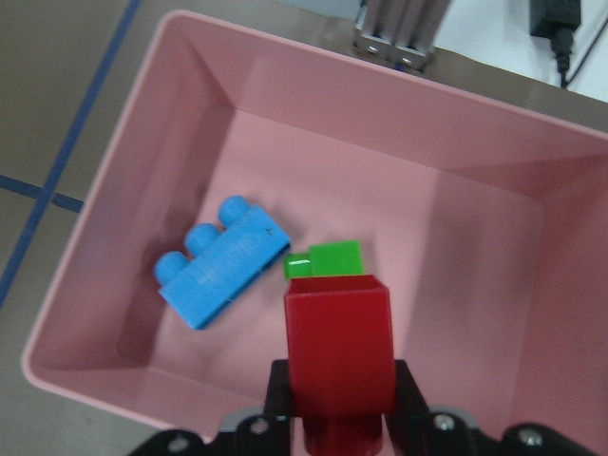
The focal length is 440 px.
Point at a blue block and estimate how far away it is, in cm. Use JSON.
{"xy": [201, 285], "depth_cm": 31.4}
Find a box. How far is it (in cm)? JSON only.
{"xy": [471, 197], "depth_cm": 37.4}
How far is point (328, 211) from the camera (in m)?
0.366
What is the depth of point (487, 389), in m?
0.339
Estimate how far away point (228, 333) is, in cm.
34.1
